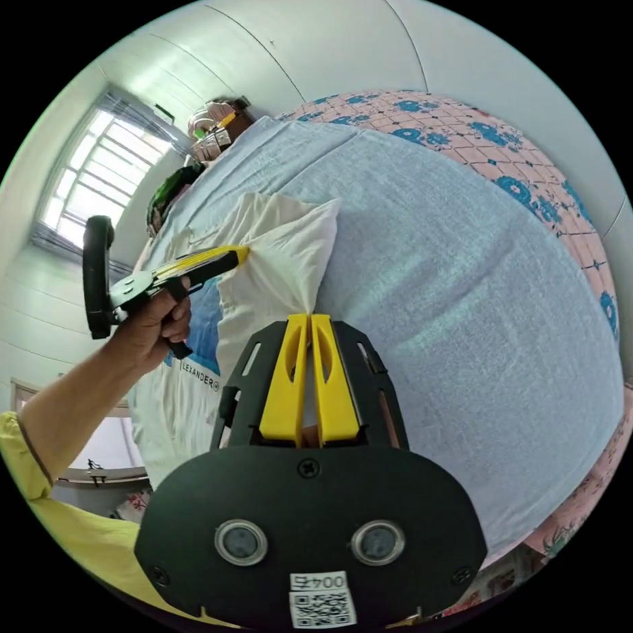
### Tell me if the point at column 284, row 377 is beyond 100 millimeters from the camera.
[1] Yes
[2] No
2

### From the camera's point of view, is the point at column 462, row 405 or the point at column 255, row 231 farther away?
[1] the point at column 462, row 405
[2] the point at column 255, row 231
2

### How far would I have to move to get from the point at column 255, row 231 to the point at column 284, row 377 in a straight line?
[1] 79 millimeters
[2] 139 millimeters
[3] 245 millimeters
3

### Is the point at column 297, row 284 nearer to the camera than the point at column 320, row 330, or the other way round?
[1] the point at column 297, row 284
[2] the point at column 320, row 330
2

